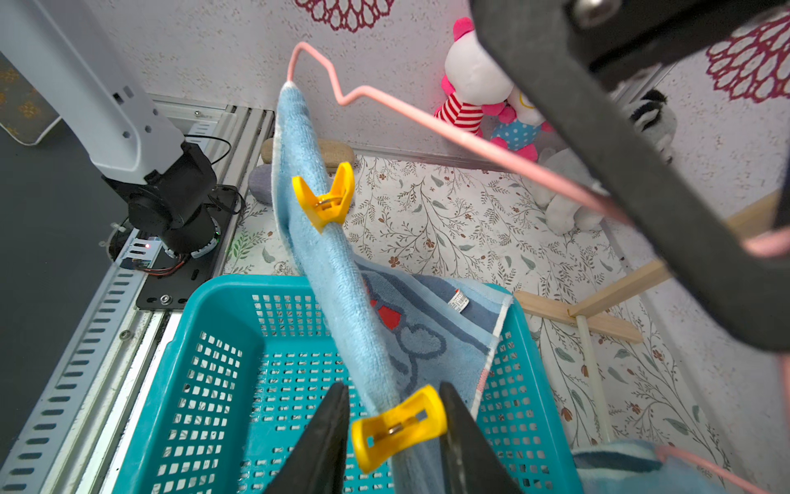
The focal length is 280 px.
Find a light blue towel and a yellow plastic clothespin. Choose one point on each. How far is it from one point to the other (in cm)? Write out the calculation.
Light blue towel: at (407, 343), depth ≈ 33.8 cm
Yellow plastic clothespin: at (333, 208), depth ≈ 13.0 cm
Difference across the image ≈ 13.9 cm
Depth difference = 33.8 − 13.0 = 20.8 cm
Distance = √(difference across the image² + depth difference²) = √(13.9² + 20.8²) = 25.0 cm
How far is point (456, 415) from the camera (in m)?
0.077
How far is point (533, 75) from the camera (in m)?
0.058
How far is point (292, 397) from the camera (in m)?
0.321
